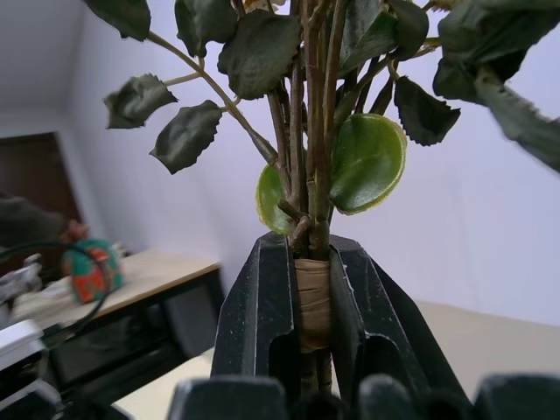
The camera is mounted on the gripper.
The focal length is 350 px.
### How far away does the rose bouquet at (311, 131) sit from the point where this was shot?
89mm.

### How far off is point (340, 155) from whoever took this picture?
94mm.

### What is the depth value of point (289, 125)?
95mm.

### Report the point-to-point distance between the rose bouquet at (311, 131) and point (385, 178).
22mm.

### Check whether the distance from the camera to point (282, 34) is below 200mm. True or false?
True.

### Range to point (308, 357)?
80mm.

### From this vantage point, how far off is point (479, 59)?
83mm.

